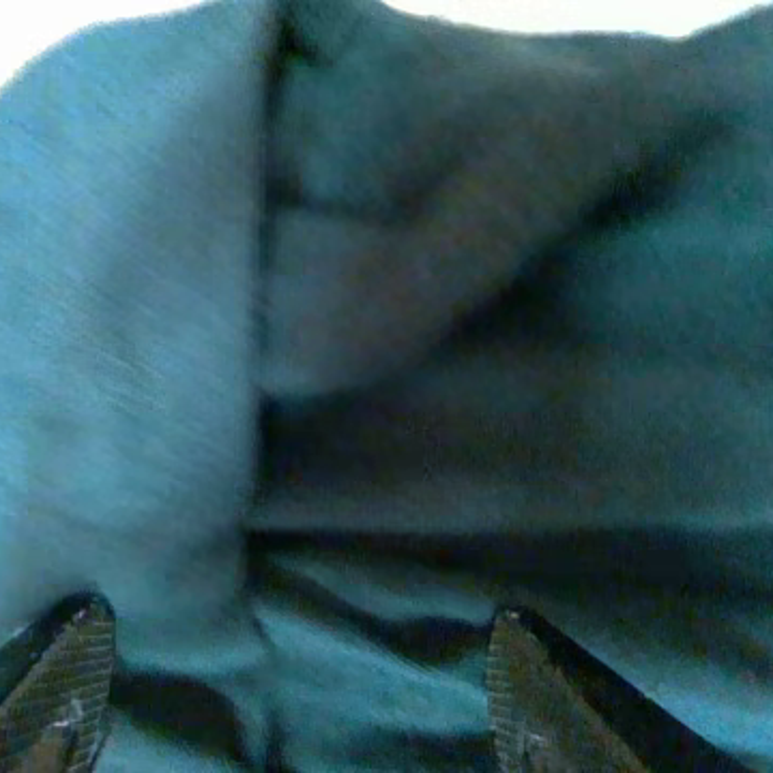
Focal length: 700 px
**Where is the cloth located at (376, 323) left-right relative to the gripper fingers, and how far? I need it in inches. Use a full sentence.**
The lateral move that lines the hand up with the cloth is 0.4 inches to the right.

**Along the viewing direction, how far away is the cloth? I need it in inches. Tell me briefly.**
The cloth is at a depth of 4.0 inches.

**Relative to the claw's center line in the wrist camera, how far up or down is the cloth? I need it in inches. Use a full sentence.**
Aligning the fingers with the cloth, as seen in the wrist camera, takes a vertical move of 1.4 inches up.

